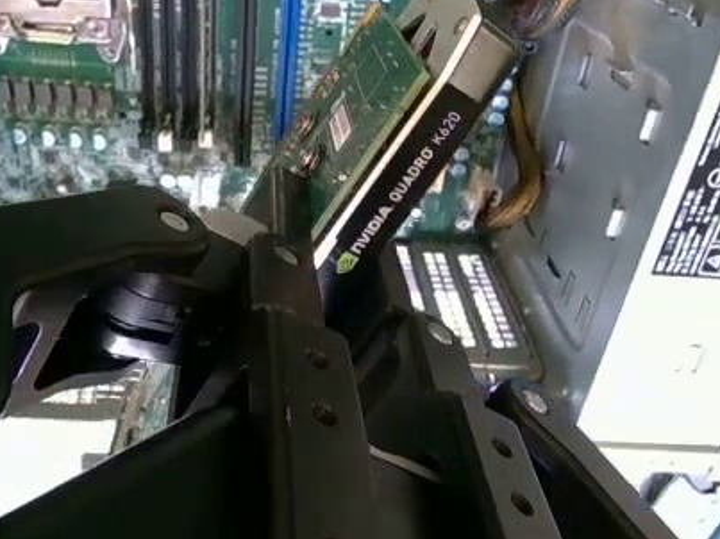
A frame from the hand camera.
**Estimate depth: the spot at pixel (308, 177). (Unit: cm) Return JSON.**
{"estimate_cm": 14.8}

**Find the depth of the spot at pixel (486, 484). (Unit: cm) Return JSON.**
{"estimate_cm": 8.4}

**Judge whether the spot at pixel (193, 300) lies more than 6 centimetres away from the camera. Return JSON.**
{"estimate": true}

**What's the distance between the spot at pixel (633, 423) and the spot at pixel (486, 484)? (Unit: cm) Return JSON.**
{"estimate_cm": 23.2}

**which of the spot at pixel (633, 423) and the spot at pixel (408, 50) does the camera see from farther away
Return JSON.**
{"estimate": "spot at pixel (633, 423)"}

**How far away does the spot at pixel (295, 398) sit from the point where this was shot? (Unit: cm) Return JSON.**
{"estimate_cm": 8.1}

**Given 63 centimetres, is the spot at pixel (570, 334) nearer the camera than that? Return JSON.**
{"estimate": true}

